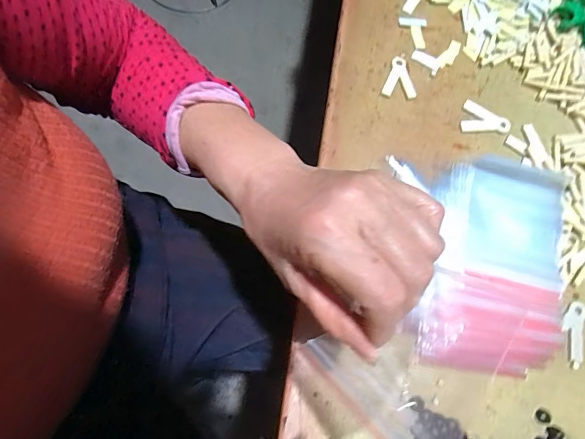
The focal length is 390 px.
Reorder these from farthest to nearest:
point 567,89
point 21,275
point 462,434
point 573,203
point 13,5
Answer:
point 567,89 > point 573,203 > point 462,434 > point 21,275 > point 13,5

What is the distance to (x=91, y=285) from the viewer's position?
268 mm

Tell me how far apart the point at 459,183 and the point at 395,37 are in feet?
0.531

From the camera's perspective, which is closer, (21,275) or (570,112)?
(21,275)

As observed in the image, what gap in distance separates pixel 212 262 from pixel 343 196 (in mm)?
252

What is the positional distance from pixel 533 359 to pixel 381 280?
20.0cm

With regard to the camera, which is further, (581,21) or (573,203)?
(581,21)

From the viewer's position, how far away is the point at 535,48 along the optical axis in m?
0.387

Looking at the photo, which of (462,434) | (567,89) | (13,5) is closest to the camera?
(13,5)

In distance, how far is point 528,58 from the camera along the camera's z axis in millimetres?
385

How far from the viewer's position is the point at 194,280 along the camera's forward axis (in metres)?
0.402

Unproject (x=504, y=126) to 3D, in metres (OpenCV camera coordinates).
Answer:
(0.194, -0.085, 0.363)

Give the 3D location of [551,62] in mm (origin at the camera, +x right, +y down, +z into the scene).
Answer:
(249, -151, 384)

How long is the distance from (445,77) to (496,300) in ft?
0.698

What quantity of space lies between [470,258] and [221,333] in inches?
9.92

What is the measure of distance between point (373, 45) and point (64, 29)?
264mm

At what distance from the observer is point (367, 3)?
0.395m

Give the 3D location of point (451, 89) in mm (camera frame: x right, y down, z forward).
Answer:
(150, -123, 373)

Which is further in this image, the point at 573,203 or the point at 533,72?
the point at 533,72

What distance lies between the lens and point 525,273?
0.310 meters

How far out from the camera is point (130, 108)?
31.5 centimetres

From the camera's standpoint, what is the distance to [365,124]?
351 millimetres

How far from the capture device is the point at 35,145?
0.759 ft
